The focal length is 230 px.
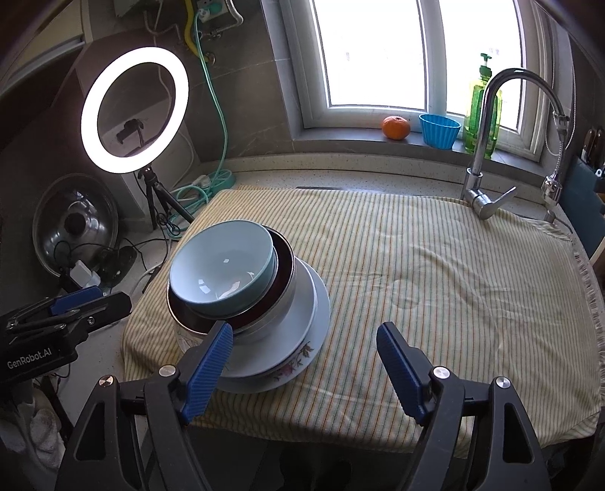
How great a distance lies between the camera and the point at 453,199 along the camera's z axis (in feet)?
1.313

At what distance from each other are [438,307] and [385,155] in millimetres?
425

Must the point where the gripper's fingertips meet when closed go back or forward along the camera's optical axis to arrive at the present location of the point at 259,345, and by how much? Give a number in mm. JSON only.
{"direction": "forward", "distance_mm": 91}

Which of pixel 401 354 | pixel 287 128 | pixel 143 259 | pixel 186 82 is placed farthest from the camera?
pixel 287 128

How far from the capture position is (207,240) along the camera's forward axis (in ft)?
0.805

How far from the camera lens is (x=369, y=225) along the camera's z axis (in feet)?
1.257

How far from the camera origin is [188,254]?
231 mm

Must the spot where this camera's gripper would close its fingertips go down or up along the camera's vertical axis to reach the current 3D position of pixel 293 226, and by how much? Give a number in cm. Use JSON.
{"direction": "up", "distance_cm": 10.0}

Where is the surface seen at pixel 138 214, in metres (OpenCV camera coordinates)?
(-0.480, -0.139, 0.550)

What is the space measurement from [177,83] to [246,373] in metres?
0.534

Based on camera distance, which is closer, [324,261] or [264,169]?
[324,261]

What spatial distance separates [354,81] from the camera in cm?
51.2

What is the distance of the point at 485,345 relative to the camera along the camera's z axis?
0.218 m

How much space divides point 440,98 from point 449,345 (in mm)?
623

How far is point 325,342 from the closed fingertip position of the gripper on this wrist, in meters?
0.154

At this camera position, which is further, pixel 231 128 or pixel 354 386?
pixel 231 128

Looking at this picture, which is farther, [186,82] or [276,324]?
[186,82]

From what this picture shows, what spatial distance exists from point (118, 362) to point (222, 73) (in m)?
0.725

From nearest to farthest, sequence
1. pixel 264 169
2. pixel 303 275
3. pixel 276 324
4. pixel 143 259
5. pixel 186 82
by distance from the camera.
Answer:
1. pixel 276 324
2. pixel 303 275
3. pixel 186 82
4. pixel 143 259
5. pixel 264 169

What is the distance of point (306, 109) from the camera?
595mm

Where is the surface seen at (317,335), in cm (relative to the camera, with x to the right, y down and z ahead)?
(1.5, 8.1, 24.9)

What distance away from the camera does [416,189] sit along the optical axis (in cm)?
49.9

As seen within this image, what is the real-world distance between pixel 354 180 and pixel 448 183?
0.254 meters

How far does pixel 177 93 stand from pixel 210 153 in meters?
0.340

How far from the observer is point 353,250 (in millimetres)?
351

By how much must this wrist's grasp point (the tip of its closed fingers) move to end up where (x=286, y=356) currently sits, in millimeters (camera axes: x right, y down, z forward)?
(-17, 54, 83)

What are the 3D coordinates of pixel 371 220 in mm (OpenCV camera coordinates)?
(118, -72, 391)
